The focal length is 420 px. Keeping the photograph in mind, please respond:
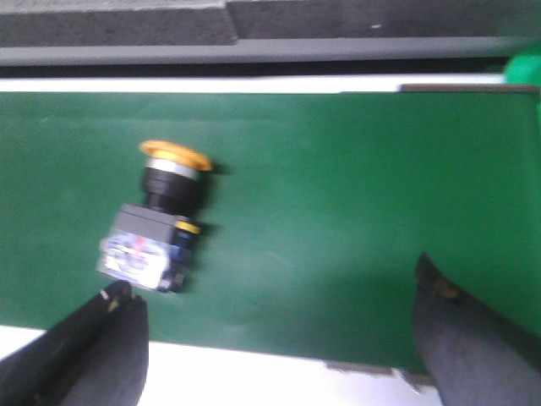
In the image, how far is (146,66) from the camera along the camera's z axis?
1.073 ft

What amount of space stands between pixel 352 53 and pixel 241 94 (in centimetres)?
9.1

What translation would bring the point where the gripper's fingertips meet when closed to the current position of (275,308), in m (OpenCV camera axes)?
(0.001, 0.029, 0.103)

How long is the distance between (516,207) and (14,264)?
0.917 feet

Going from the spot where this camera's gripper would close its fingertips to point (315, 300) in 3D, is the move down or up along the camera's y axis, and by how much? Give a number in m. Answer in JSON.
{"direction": "down", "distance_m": 0.024}

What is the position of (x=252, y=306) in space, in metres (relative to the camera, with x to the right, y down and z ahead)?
(-0.008, 0.060, 0.221)

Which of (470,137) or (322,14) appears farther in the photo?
(322,14)

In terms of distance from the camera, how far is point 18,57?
0.315 metres

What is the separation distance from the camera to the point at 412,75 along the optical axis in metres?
0.307

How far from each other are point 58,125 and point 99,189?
0.176 feet

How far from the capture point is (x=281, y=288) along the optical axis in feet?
0.728

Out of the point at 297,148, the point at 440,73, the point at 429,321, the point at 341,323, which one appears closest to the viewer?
the point at 429,321

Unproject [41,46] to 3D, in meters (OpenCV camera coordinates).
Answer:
(-0.162, -0.105, 0.301)

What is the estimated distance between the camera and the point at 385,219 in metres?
0.224

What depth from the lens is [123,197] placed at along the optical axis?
0.810ft

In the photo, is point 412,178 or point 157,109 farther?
point 157,109

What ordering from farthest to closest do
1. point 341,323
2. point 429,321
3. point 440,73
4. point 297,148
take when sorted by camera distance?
point 440,73 → point 297,148 → point 341,323 → point 429,321

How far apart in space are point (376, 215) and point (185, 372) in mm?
166

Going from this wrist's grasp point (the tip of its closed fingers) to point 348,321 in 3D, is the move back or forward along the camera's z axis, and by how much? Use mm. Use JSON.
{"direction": "forward", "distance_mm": 96}

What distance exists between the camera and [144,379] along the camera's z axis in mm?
125

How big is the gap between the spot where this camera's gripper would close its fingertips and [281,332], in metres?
0.107

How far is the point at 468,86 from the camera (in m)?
0.238

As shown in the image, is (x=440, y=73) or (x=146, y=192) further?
(x=440, y=73)

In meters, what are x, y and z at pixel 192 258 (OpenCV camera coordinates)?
(-0.042, 0.036, 0.232)

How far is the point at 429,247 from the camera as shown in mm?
218

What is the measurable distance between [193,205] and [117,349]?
5.60 inches

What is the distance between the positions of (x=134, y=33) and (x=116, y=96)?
0.047 m
